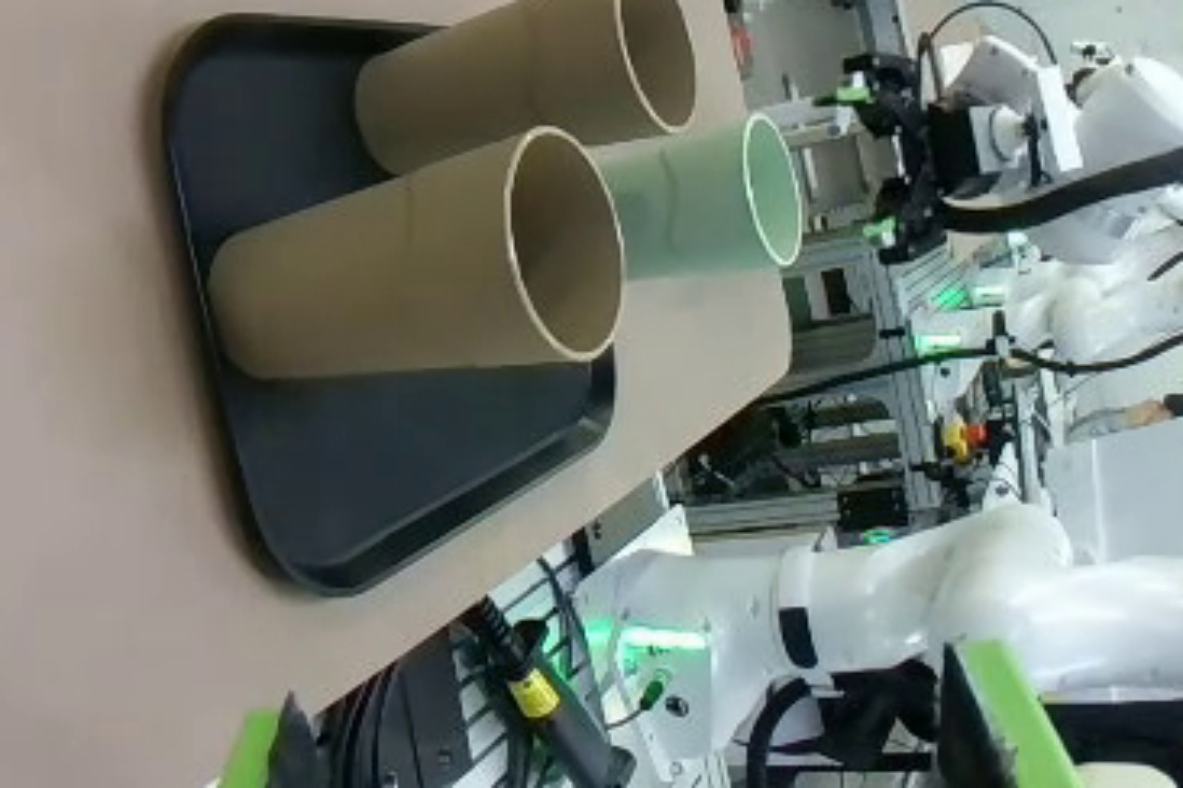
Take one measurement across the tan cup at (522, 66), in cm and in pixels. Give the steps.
True size ≈ 16.6 cm
Edges: (356, 94), (691, 38)
Apparent size = √((691 − 356)² + (94 − 38)²) = 340 px
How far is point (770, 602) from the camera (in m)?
1.016
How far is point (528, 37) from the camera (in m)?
0.525
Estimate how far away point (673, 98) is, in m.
0.554
